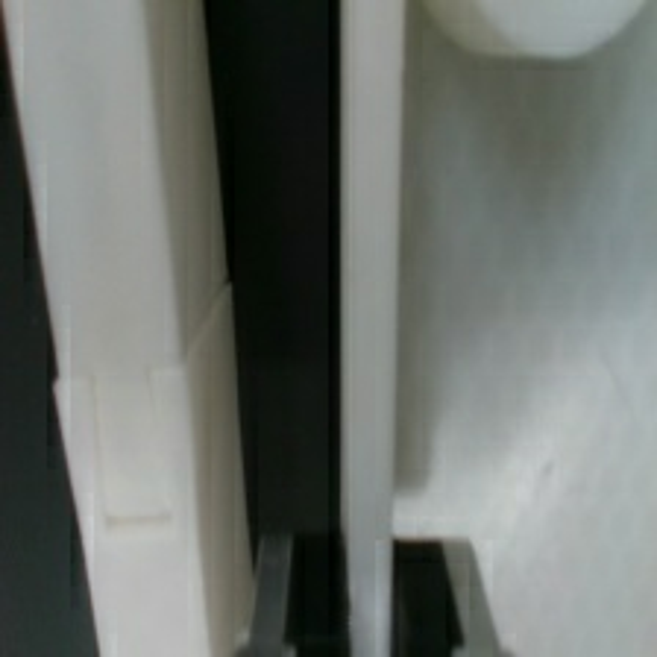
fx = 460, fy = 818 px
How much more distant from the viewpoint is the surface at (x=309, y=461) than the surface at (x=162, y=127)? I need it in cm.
3.8 centimeters
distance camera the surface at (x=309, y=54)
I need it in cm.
9.7 centimeters
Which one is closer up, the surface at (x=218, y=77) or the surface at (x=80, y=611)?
the surface at (x=218, y=77)
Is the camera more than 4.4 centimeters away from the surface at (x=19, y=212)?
yes
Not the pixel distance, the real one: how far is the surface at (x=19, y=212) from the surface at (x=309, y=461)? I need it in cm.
7.4 centimeters
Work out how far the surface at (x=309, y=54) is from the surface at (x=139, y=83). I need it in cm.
3.7 centimeters
